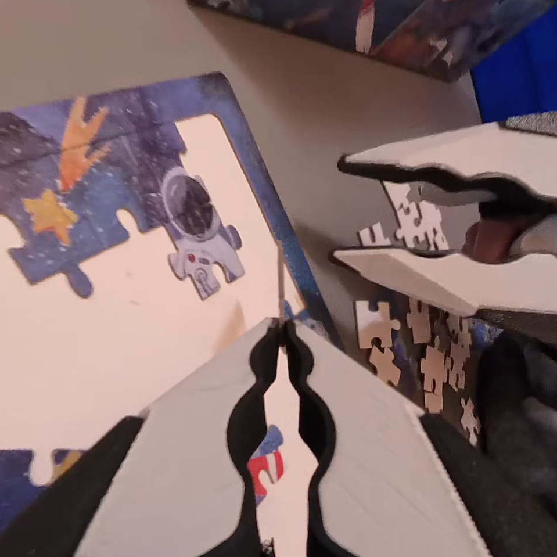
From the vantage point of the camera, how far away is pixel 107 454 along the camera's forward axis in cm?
8.1

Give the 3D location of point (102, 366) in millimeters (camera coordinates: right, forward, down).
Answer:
(-56, 148, 30)

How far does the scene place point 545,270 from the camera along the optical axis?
198mm

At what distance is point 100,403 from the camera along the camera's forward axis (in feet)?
0.473

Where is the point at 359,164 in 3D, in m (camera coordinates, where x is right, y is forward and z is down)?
(0.034, 0.206, -0.043)

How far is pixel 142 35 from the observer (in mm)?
196

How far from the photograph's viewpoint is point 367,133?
1.024 feet

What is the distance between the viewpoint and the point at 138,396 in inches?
6.07

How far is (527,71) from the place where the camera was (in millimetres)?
453

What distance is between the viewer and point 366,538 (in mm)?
63

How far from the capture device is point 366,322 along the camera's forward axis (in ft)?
0.874
